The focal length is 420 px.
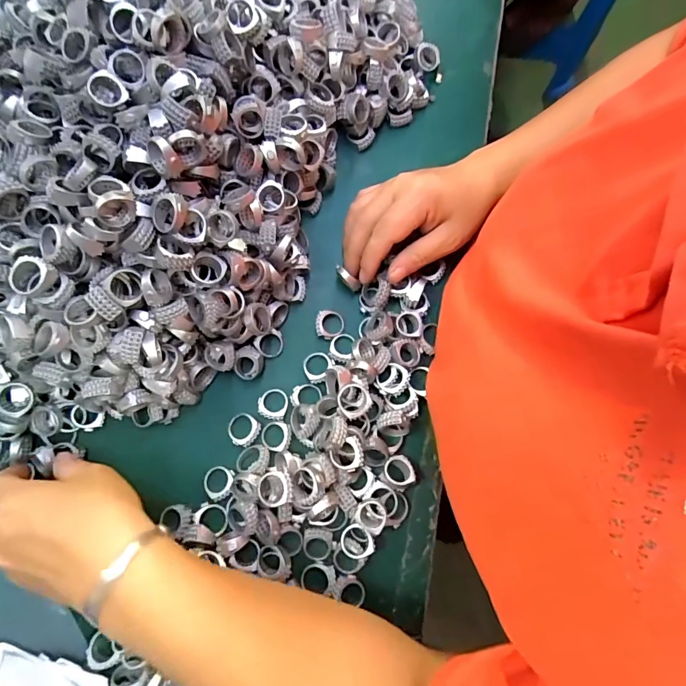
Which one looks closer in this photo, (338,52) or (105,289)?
(105,289)

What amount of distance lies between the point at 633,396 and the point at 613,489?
0.121 ft

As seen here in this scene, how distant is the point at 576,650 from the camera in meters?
0.151

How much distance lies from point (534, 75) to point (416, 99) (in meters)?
0.878

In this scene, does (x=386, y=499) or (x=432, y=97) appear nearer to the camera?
(x=386, y=499)

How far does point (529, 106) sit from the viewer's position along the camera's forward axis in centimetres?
110.0

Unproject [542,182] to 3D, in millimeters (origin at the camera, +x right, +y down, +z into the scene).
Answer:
(122, -99, 261)

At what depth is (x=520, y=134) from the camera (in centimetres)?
34.6

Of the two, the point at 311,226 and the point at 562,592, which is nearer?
the point at 562,592

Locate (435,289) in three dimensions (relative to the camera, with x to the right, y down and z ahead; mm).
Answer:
(78, -46, 362)

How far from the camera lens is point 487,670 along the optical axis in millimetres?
196

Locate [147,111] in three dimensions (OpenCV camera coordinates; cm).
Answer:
(-12.5, -14.8, 26.1)

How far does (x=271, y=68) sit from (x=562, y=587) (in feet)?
1.221

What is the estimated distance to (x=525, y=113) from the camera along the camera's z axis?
1.116 meters

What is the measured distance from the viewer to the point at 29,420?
0.302m

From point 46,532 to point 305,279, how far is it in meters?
0.242

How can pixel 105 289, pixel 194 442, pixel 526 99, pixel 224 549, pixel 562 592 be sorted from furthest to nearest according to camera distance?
pixel 526 99, pixel 194 442, pixel 224 549, pixel 105 289, pixel 562 592

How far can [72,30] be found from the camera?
26.6 cm

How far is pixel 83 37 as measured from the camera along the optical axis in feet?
0.887

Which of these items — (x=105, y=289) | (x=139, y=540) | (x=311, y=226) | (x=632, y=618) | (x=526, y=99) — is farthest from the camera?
(x=526, y=99)

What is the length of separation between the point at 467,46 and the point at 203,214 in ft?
1.041

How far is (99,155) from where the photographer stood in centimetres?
26.8

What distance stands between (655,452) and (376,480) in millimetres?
206
